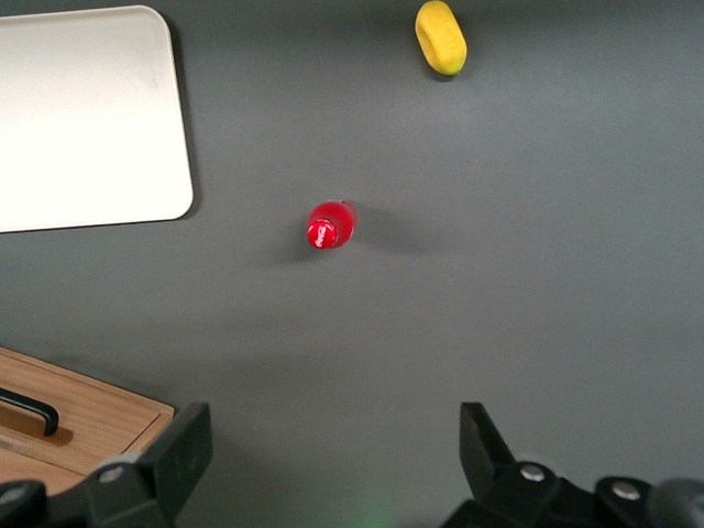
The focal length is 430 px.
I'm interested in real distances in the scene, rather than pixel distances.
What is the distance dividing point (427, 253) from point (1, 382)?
2.007 feet

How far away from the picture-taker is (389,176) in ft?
1.901

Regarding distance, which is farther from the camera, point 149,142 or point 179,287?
point 179,287

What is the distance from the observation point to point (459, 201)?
58.6cm

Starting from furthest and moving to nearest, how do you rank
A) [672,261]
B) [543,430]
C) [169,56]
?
[543,430]
[672,261]
[169,56]

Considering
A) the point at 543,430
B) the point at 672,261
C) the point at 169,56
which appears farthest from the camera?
the point at 543,430

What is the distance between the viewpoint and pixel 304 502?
2.246 ft

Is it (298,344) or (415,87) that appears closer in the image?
(415,87)

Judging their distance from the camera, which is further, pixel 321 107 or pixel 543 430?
pixel 543 430

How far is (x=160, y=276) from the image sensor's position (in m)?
0.611

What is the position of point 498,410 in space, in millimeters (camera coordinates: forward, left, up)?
(649, -218, -225)

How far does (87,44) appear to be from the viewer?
545 mm

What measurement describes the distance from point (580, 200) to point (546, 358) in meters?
0.235

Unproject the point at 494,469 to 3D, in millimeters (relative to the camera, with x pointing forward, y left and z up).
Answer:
(104, -34, -51)

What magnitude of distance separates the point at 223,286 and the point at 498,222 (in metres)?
0.401

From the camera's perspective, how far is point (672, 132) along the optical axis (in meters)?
0.561

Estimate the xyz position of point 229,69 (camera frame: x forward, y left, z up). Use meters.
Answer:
(0.554, 0.168, 0.256)

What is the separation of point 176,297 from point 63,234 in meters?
0.181

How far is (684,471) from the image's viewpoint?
665 millimetres

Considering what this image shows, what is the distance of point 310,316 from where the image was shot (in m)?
0.621

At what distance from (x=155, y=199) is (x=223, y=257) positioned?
0.401ft

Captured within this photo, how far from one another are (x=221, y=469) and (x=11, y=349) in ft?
1.211

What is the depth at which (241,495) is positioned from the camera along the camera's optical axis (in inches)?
26.92
